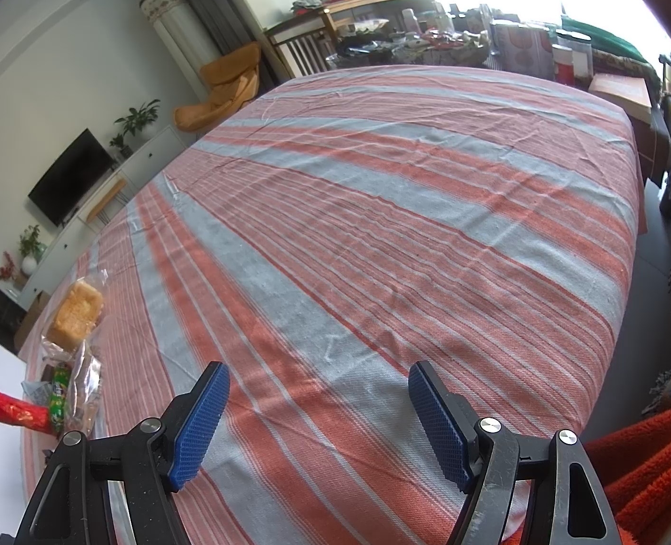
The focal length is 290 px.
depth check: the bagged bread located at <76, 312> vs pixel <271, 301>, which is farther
The bagged bread located at <76, 312>, I'd say.
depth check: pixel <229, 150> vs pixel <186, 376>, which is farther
Pixel <229, 150>, I'd say.
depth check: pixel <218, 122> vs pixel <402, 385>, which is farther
Pixel <218, 122>, I'd say.
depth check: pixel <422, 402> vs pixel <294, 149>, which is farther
Pixel <294, 149>, I'd say.
